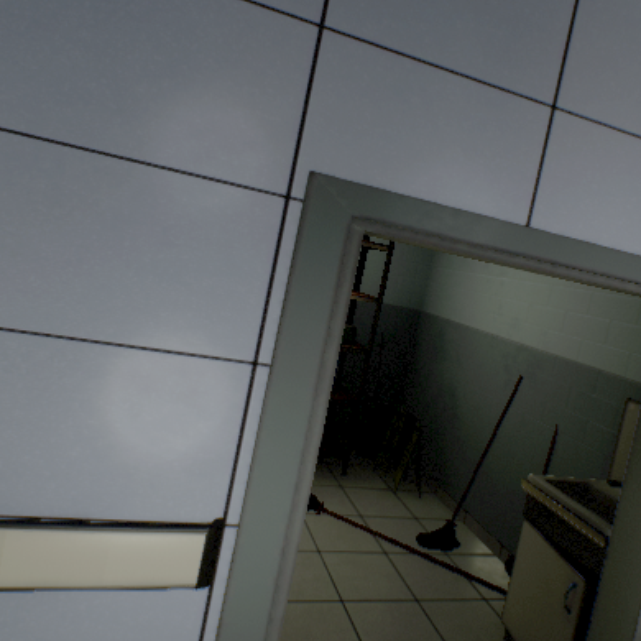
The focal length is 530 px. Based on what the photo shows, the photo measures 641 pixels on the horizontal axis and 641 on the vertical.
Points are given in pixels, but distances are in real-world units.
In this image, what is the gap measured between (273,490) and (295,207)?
833 millimetres

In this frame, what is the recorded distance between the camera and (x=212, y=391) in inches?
60.1

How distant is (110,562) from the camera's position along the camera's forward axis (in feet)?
4.83

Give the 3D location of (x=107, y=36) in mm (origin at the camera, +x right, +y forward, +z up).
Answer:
(-537, 1292, 720)

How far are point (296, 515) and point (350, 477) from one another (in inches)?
138

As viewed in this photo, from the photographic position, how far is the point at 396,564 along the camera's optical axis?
3735 mm

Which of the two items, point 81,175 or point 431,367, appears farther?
point 431,367

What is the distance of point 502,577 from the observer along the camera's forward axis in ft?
12.6

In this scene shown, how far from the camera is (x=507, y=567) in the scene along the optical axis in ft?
12.4

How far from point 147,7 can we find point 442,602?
3528 millimetres

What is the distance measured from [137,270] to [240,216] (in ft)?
1.03

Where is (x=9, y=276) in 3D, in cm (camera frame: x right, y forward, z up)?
(-78, 133, 12)

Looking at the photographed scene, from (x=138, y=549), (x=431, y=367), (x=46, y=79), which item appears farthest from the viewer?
(x=431, y=367)

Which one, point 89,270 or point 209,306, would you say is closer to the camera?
point 89,270

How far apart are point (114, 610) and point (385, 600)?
219cm

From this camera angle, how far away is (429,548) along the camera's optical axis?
4021mm

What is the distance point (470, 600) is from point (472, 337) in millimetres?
2168

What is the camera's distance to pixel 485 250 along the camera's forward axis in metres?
1.68

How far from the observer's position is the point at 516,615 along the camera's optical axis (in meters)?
3.02

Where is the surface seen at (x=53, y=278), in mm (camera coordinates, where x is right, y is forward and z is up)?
(-684, 1361, 114)

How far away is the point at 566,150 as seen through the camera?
171 cm

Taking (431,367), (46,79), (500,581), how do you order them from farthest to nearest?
1. (431,367)
2. (500,581)
3. (46,79)

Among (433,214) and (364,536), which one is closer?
(433,214)
